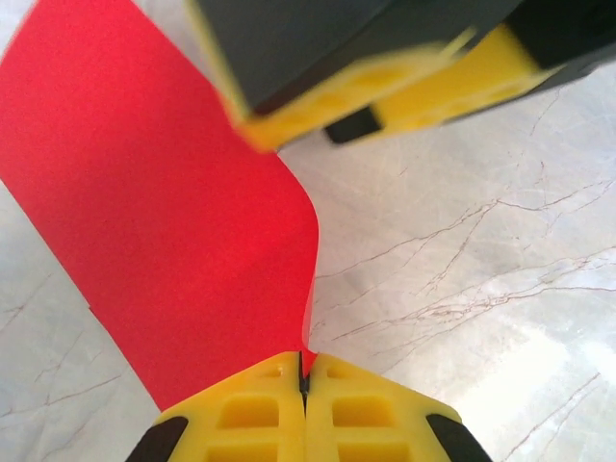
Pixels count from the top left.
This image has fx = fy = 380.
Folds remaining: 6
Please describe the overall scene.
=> A thin red sheet, resembling paper, lies on a pale, marble-patterned surface with fine reddish-brown veins. Yellow and black gripper parts are visible at the top and bottom of the view, with the lower fingertips at the edge of the sheet. Bright light reflects off part of the surface.
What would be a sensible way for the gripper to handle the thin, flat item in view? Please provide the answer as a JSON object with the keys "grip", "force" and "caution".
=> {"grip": "pinch a raised edge between the fingertips", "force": "light", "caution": "lift slowly to avoid creasing or tearing it"}
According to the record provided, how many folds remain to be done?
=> There are 6 folds remaining.
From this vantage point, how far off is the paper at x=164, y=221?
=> 15.4 cm
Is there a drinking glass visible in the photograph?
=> No, there is no drinking glass visible in the photograph.
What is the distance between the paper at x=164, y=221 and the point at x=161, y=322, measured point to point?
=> 4.0 cm
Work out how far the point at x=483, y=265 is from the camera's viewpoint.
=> 14.5 cm
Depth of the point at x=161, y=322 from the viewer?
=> 14.8 cm
